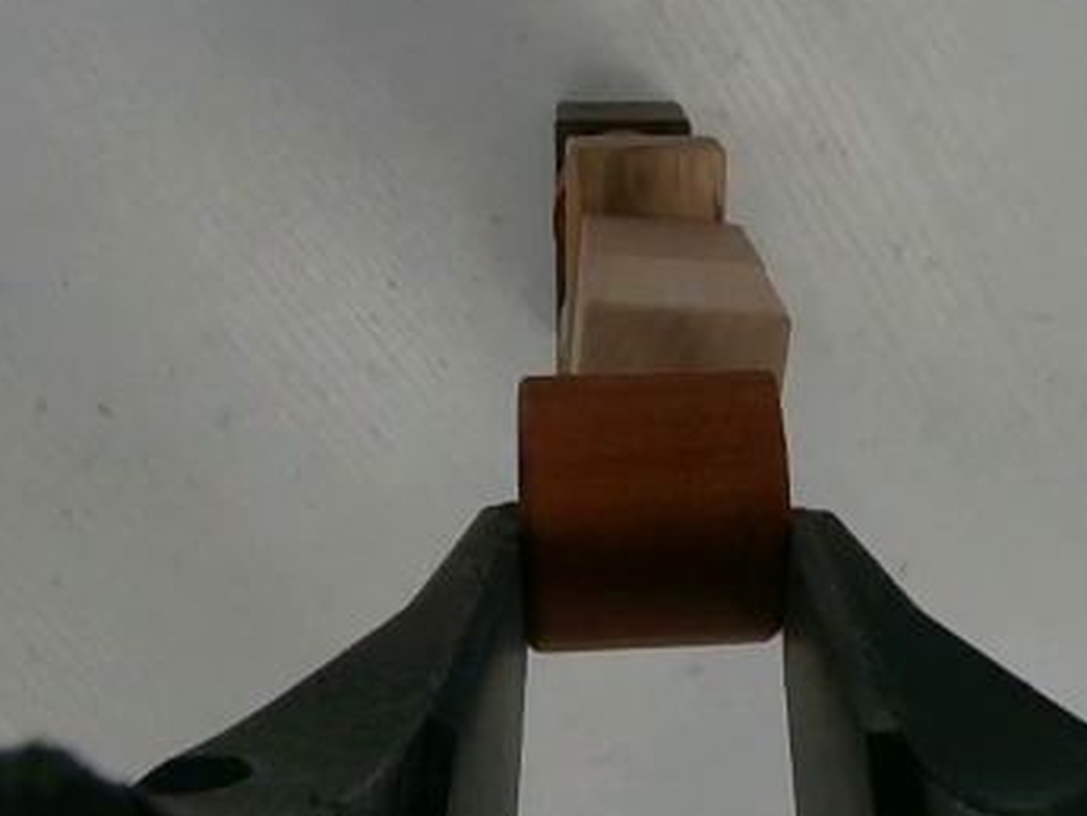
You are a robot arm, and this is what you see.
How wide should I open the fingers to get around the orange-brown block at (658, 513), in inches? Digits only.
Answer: 1.2
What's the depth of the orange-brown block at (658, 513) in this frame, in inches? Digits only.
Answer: 5.5
